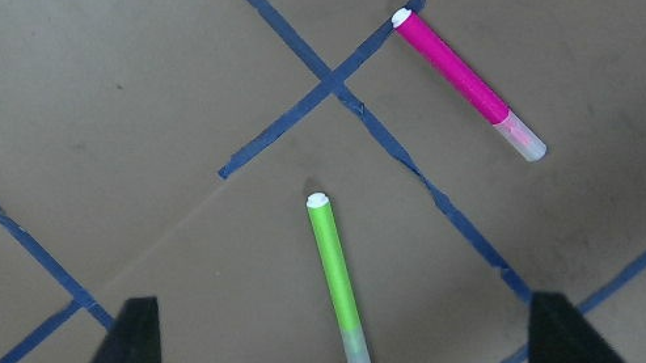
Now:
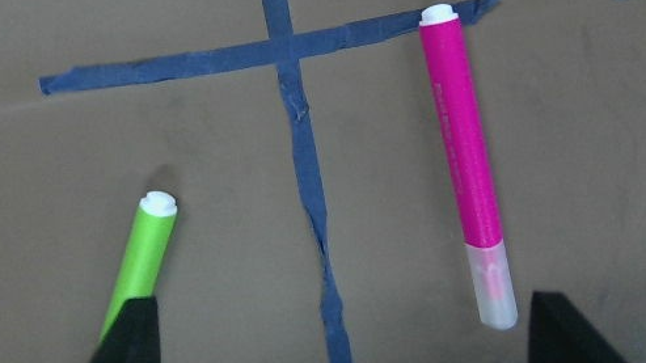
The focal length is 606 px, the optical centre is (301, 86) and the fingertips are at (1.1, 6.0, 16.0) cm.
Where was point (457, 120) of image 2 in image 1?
[444, 63]
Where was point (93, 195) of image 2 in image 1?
[280, 216]
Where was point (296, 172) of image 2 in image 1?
[378, 141]
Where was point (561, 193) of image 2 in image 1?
[528, 66]
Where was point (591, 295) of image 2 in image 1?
[582, 110]
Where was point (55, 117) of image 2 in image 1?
[237, 187]
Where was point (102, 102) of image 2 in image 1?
[256, 165]
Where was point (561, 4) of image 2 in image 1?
out of view
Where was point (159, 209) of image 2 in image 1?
[318, 202]
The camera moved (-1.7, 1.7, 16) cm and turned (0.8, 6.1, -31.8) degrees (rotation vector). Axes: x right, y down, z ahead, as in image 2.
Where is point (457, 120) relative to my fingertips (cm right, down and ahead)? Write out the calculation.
Same point in image 1: (444, 63)
Lens distortion: small
With the camera's turn undone = (444, 63) rotated by (-0.8, -6.1, 31.8) degrees = (369, 131)
Parallax in x = 369 − 457 = -88 px
Pixels from centre = 369 − 301 = 68 px
Depth = (focal length × move right − pixels from centre × move ahead) / parallax = (606 × (-1.7) − 68 × 16) / (-88) = (-1030.2 − 1088) / (-88) = -2118.2 / (-88) = 24.1 cm
Right of the camera = (x − centre x) × depth / focal length = (457 − 301) × 24.1 / 606 = 6.2 cm
Down from the camera = (y − centre y) × depth / focal length = (120 − 86) × 24.1 / 606 = 1.4 cm
From the fingertips = (right, down, depth) − fingertips = (6.2, 1.4, 24.1) − (1.1, 6.0, 16.0) = (5.1, -4.6, 8.1) cm
Would closing now pinch that exact spot? no
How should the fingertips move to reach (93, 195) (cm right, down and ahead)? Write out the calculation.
Same point in image 1: (280, 216)
Lens distortion: small
With the camera's turn undone = (280, 216) rotated by (-0.8, -6.1, 31.8) degrees = (149, 178)
Parallax in x = 149 − 93 = 56 px
Pixels from centre = 149 − 301 = -152 px
Depth = (focal length × move right − pixels from centre × move ahead) / parallax = (606 × (-1.7) − (-152) × 16) / 56 = (-1030.2 − (-2432)) / 56 = 1401.8 / 56 = 25.0 cm
Right of the camera = (x − centre x) × depth / focal length = (93 − 301) × 25.0 / 606 = -8.6 cm
Down from the camera = (y − centre y) × depth / focal length = (195 − 86) × 25.0 / 606 = 4.5 cm
From the fingertips = (right, down, depth) − fingertips = (-8.6, 4.5, 25.0) − (1.1, 6.0, 16.0) = (-9.7, -1.5, 9.0) cm
Would closing now pinch that exact spot? no
